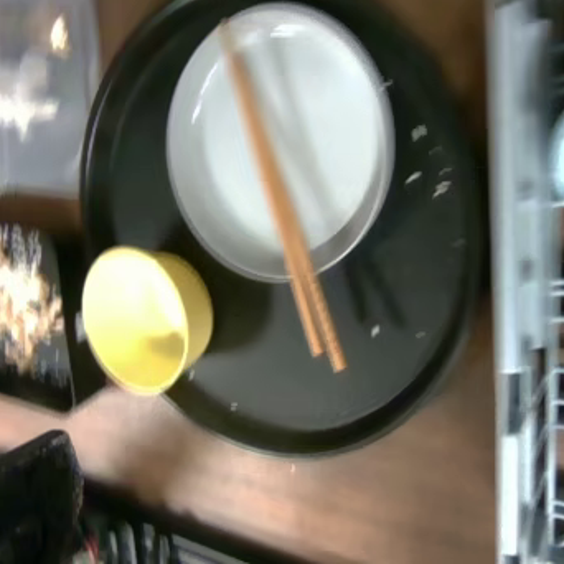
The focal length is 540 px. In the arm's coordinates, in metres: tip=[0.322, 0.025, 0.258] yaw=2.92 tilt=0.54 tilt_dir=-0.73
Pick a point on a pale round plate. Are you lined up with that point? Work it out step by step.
Pale round plate: pixel (315, 79)
Spot straight below the gripper: (503, 288)
Error right in the picture ≈ -0.149 m
Error up in the picture ≈ 0.112 m
Picture right, in the arm's axes = (cos(yaw), sin(yaw)) = (cos(2.92), sin(2.92)) = (-0.976, 0.220)
Picture up, in the arm's axes = (-sin(yaw), cos(yaw)) = (-0.220, -0.976)
Move = error right × picture right + error up × picture up = -0.149 × (-0.976, 0.220) + 0.112 × (-0.220, -0.976) = (0.121, -0.142) m
New position = tip + move = (0.322, 0.025) + (0.121, -0.142) = (0.443, -0.117) m
Length of the move = √(0.121² + (-0.142)²) = 0.187 m
Lined up (within 0.02 m)? 0.187 ≥ 0.02, so no
